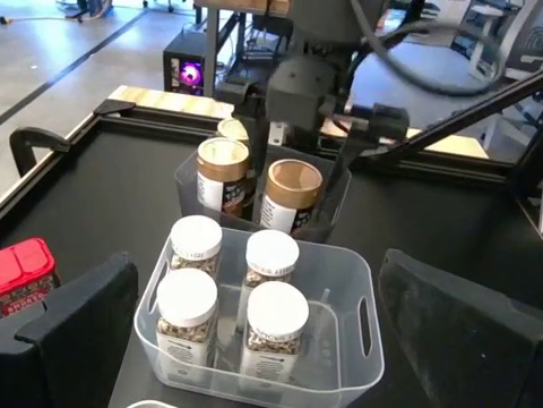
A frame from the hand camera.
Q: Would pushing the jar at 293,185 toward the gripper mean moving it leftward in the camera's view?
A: yes
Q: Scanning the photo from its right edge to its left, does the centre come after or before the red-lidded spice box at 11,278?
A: before
